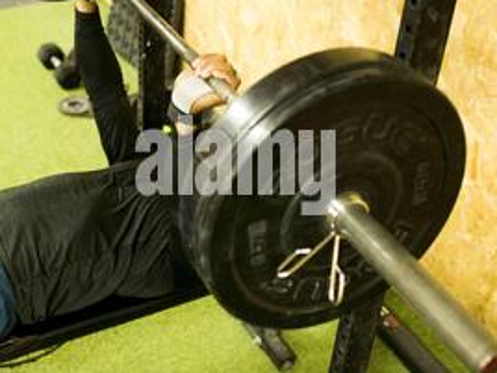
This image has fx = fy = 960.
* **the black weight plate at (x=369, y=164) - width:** 1.5 ft
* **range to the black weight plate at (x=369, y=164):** 4.8 ft
